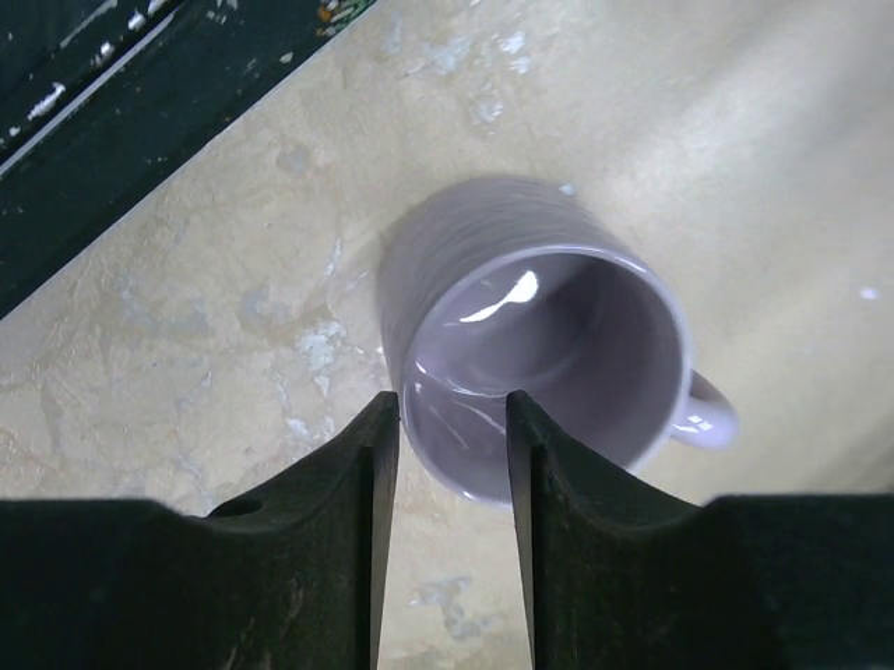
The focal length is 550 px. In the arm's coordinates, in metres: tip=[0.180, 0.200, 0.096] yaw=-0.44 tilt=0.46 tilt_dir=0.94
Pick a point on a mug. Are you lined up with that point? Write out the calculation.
Mug: at (507, 292)
Where the gripper would land: (433, 283)
Offset right in the picture ≈ 0.029 m
Offset up in the picture ≈ -0.001 m
Picture right, in the arm's axes = (cos(yaw), sin(yaw)) = (cos(-0.44), sin(-0.44)) = (0.905, -0.426)
Picture up, in the arm's axes = (-sin(yaw), cos(yaw)) = (0.426, 0.905)
Move = offset right × picture right + offset up × picture up = 0.029 × (0.905, -0.426) + (-0.001) × (0.426, 0.905) = (0.026, -0.013) m
Goal = tip + move = (0.180, 0.200) + (0.026, -0.013) = (0.206, 0.187) m
Distance to move = √(0.026² + (-0.013)²) = 0.029 m
Lined up (within 0.02 m)? 0.029 ≥ 0.02, so no
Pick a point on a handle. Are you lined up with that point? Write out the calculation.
Handle: at (706, 425)
Where the gripper would land: (433, 283)
Offset right in the picture ≈ 0.088 m
Offset up in the picture ≈ -0.027 m
Picture right, in the arm's axes = (cos(yaw), sin(yaw)) = (cos(-0.44), sin(-0.44)) = (0.905, -0.426)
Picture up, in the arm's axes = (-sin(yaw), cos(yaw)) = (0.426, 0.905)
Move = offset right × picture right + offset up × picture up = 0.088 × (0.905, -0.426) + (-0.027) × (0.426, 0.905) = (0.068, -0.062) m
Goal = tip + move = (0.180, 0.200) + (0.068, -0.062) = (0.248, 0.138) m
Distance to move = √(0.068² + (-0.062)²) = 0.092 m
Lined up (within 0.02 m)? 0.092 ≥ 0.02, so no
